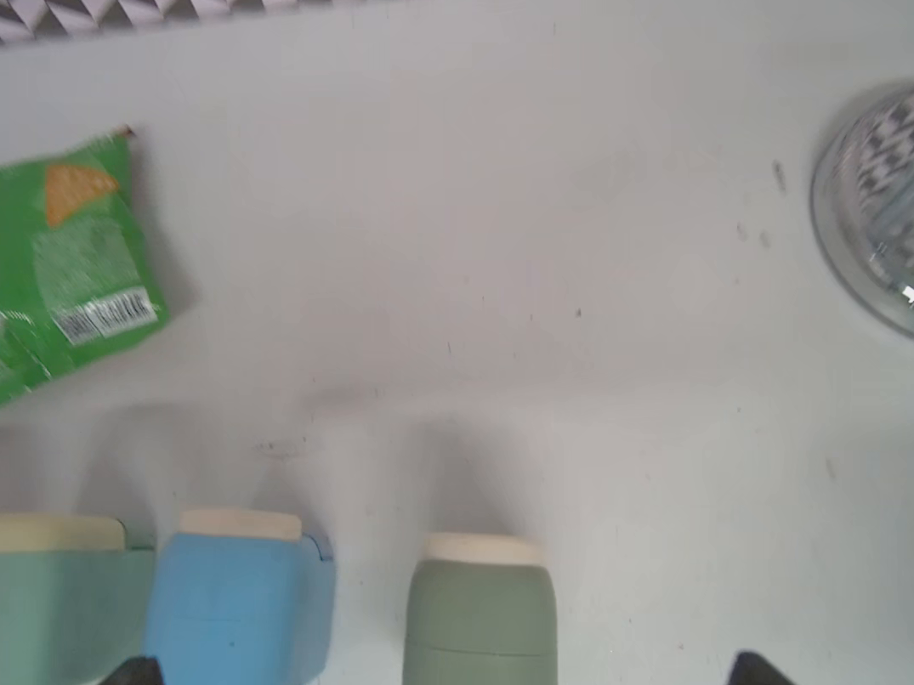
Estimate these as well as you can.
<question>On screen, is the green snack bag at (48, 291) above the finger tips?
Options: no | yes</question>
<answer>yes</answer>
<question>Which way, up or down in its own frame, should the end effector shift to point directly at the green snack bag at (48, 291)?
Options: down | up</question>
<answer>down</answer>
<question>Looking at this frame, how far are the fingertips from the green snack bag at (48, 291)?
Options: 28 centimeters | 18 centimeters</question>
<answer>28 centimeters</answer>
